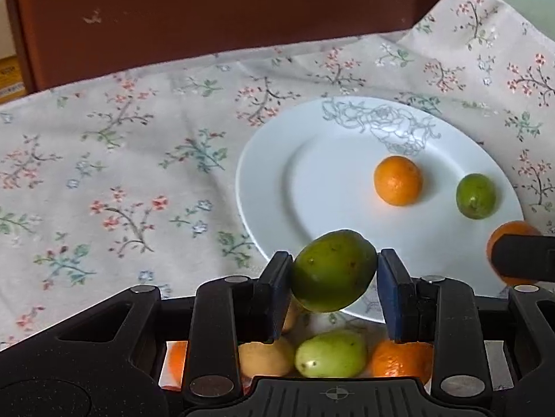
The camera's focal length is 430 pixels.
Question: Can you tell how far the white plate near (x=303, y=176) is from the camera (inches)? No need to be exact. Write numbers in words.
Answer: twelve inches

Question: Range to the green fruit near (x=332, y=272) (inches)? No need to be exact. Write numbers in words.
Answer: five inches

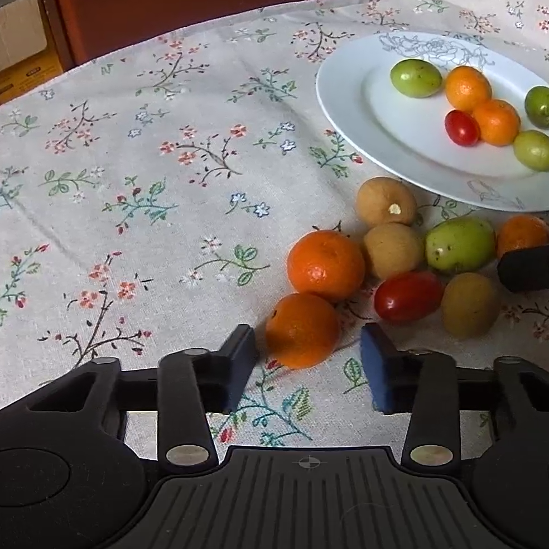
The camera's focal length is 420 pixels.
Question: Can you tell how far the floral cloth near (x=128, y=209) is from the camera (inches)? No need to be exact. Write numbers in words.
Answer: eight inches

Question: Range to the red cherry tomato near (x=407, y=297) (inches)? No need to be exact. Write numbers in words.
Answer: six inches

